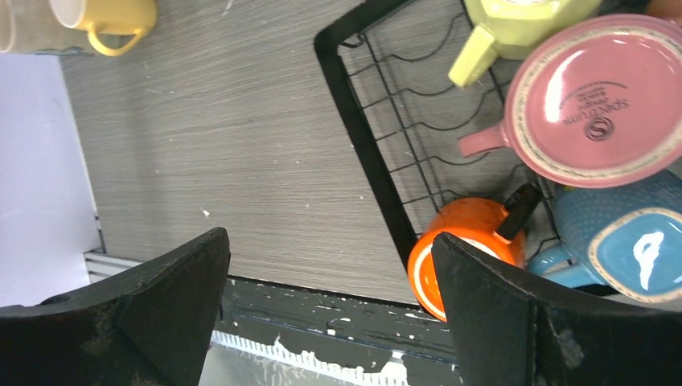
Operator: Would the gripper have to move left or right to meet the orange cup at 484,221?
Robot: Right.
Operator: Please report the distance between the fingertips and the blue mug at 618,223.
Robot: 163 millimetres.
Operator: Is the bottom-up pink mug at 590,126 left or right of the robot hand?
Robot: Right.
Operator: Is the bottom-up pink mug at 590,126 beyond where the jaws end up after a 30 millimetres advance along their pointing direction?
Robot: Yes.
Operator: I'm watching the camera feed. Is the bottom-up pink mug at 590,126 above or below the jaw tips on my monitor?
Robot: Above.
